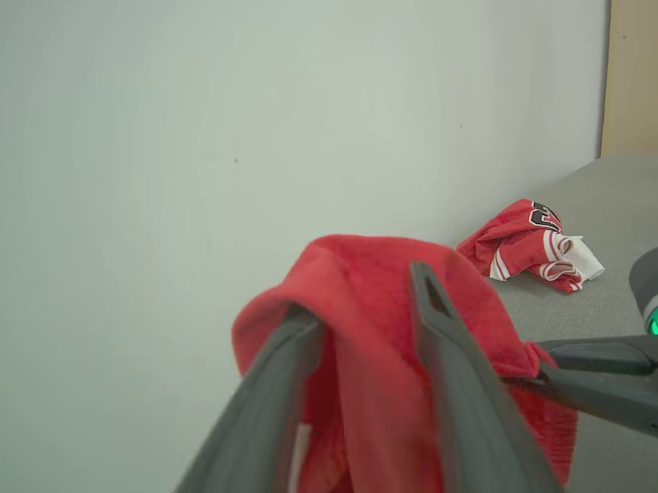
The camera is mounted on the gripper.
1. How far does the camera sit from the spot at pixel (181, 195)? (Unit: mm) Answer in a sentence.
The spot at pixel (181, 195) has a depth from the camera of 518 millimeters.
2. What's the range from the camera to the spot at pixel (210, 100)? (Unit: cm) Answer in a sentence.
The spot at pixel (210, 100) has a depth from the camera of 51 centimeters.
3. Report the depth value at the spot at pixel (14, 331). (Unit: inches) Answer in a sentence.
The distance between the lens and the spot at pixel (14, 331) is 17 inches.
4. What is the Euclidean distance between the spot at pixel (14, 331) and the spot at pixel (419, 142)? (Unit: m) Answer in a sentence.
Going straight from the spot at pixel (14, 331) to the spot at pixel (419, 142) covers 0.76 meters.
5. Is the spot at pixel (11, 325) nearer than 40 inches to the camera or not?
Yes
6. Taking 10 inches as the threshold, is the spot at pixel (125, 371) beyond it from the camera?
Yes
